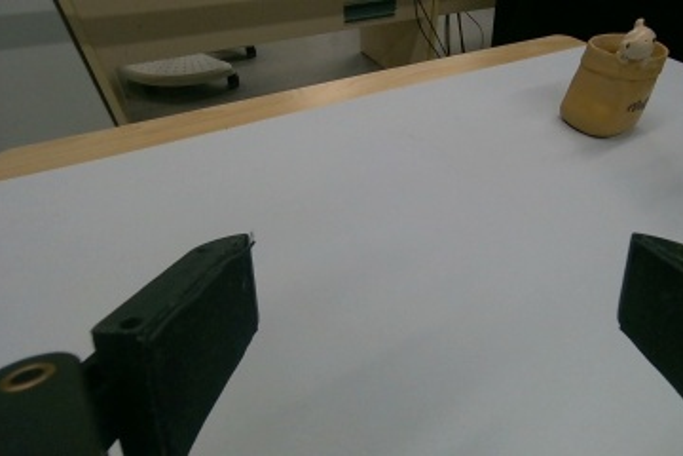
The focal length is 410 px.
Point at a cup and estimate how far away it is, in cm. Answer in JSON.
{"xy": [615, 88], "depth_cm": 37.6}
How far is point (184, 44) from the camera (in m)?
1.24
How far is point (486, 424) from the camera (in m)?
0.20
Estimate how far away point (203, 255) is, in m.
0.08
